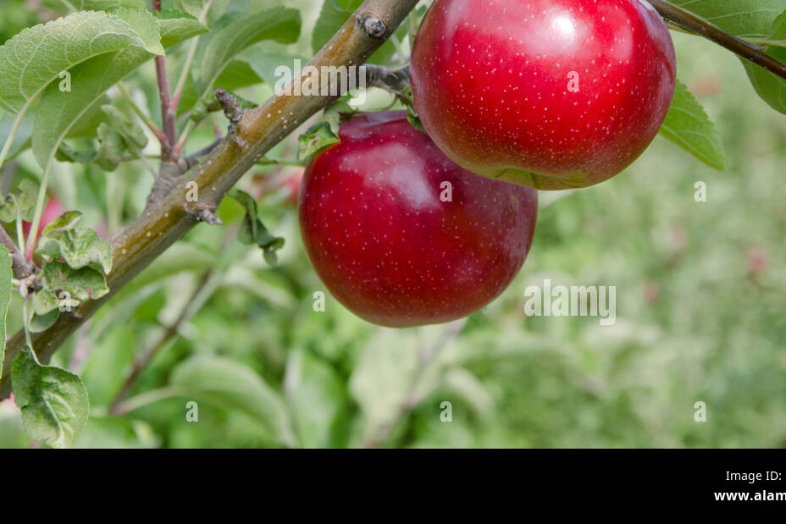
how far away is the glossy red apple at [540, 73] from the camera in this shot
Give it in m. 0.378 metres
